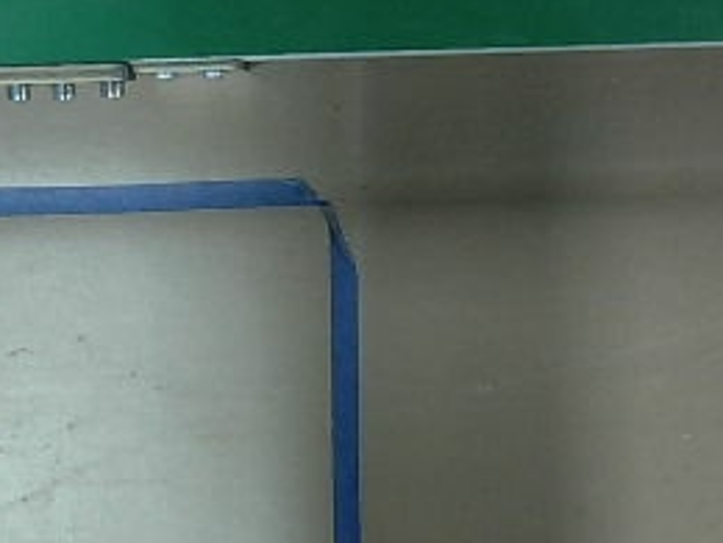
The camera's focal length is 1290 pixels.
Query: What is the Euclidean distance between the spot at (596, 277) and the spot at (57, 419)? Answer in centimetres.
Result: 20.2 centimetres
Query: What's the length of the vector from the spot at (529, 246) to the spot at (357, 430)? Answer in centimetres.
Result: It's about 9.1 centimetres.
Query: What's the depth to the spot at (588, 533)? Answer in centimetres.
Result: That's 48.8 centimetres.
Query: Is the camera more than 87 centimetres away from the spot at (357, 430)? Reply YES or NO.
Result: NO.
Query: Estimate the camera's range to the spot at (571, 76). Answer in centimetres.
Result: Estimated at 46.5 centimetres.
Query: Report the point-to-point distance between the spot at (196, 224) and the spot at (571, 76). Answer in centimetres.
Result: 14.2 centimetres
